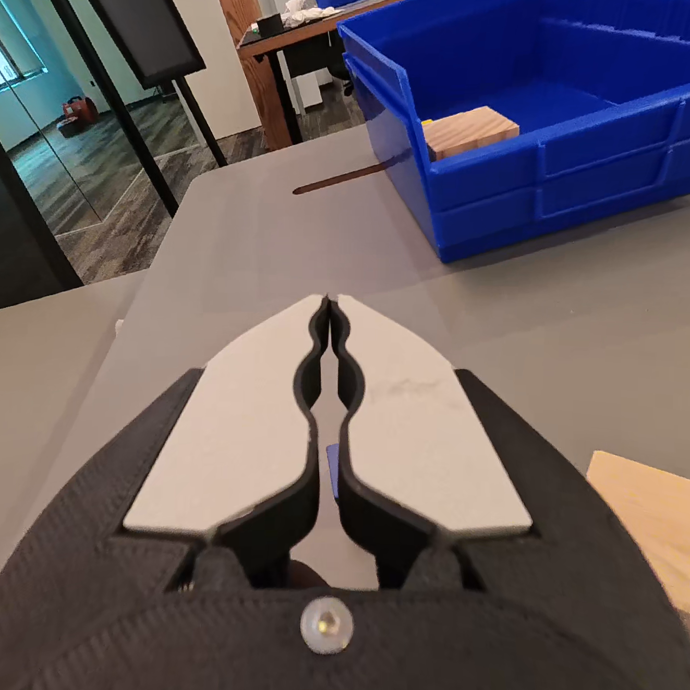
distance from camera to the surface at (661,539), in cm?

12.2

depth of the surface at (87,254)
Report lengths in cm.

256.5

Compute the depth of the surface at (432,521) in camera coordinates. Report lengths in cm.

6.5

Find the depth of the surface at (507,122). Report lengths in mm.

253

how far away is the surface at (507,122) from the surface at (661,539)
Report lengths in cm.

23.0

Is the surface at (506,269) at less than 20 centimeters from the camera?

No

